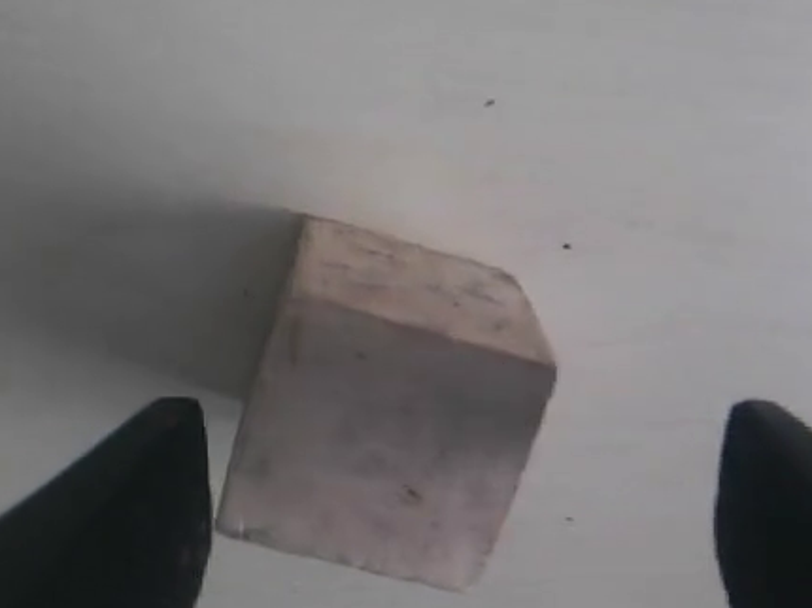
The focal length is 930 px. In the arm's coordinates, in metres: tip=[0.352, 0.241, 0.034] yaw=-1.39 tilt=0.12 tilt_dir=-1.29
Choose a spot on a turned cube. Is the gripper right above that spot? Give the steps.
Turned cube: at (395, 406)
Spot straight below the gripper: (452, 431)
Error right in the image ≈ -0.008 m
Error up in the image ≈ 0.003 m
Image right, in the arm's axes = (cos(yaw), sin(yaw)) = (cos(-1.39), sin(-1.39)) = (0.180, -0.984)
Image up, in the arm's axes = (-sin(yaw), cos(yaw)) = (0.984, 0.180)
Move = error right × image right + error up × image up = -0.008 × (0.180, -0.984) + 0.003 × (0.984, 0.180) = (0.002, 0.008) m
Goal = tip + move = (0.352, 0.241) + (0.002, 0.008) = (0.354, 0.249) m
Distance to move = √(0.002² + 0.008²) = 0.008 m
Lined up (within 0.02 m)? 0.008 < 0.02, so yes
